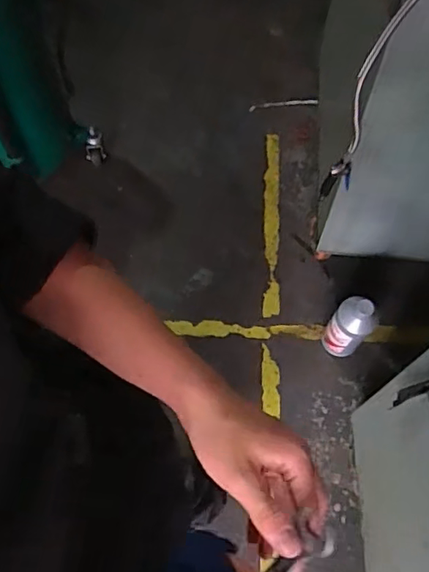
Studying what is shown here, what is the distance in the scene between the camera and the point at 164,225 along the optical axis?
1705 millimetres

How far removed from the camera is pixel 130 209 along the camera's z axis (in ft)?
5.601

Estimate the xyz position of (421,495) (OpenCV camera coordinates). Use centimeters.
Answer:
(38.3, 38.8, 101.5)

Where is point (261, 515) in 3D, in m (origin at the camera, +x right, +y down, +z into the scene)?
(0.032, 0.156, 0.369)

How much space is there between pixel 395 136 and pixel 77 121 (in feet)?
3.319

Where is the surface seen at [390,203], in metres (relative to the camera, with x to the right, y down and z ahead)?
(0.384, -0.180, 1.188)

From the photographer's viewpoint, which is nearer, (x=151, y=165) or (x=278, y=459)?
(x=278, y=459)

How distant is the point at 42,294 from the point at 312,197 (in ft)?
4.423

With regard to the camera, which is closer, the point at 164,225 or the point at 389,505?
the point at 389,505

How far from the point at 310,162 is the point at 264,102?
30.5 centimetres

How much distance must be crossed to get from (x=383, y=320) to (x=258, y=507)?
123.2 cm

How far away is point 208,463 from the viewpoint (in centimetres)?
38.8

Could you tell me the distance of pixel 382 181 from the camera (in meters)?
1.130

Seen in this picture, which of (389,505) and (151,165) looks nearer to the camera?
(389,505)

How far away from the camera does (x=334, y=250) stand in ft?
4.487

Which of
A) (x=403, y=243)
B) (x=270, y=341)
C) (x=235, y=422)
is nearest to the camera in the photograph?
(x=235, y=422)

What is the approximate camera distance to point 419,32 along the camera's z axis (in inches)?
31.02

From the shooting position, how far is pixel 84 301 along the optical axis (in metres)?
0.391

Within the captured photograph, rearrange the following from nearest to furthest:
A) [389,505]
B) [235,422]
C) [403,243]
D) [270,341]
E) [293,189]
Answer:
[235,422]
[389,505]
[403,243]
[270,341]
[293,189]

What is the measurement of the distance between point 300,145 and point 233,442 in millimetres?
1585

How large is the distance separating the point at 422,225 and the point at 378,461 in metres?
0.523

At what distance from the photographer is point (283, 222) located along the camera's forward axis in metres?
1.677

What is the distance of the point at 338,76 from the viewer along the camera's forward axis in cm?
177.5
